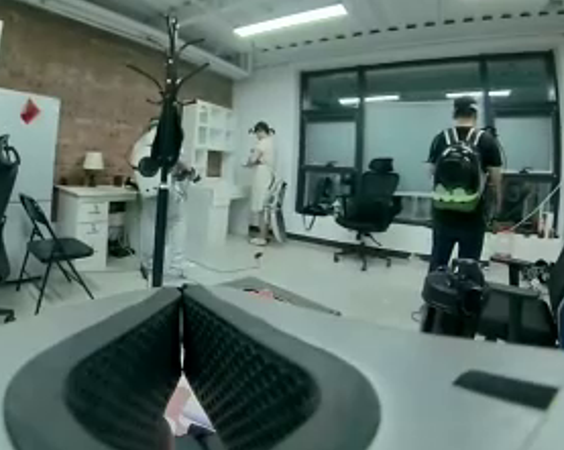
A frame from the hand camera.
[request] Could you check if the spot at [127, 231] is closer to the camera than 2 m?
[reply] no
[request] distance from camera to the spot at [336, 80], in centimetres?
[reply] Its depth is about 457.6 cm.
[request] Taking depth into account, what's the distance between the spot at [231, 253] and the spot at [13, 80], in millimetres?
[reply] Best guess: 3104 mm.
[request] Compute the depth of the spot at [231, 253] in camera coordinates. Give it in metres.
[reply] Close to 3.881 m.
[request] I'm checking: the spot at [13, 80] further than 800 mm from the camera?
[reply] yes
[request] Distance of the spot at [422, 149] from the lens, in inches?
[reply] Close to 171.6 in.
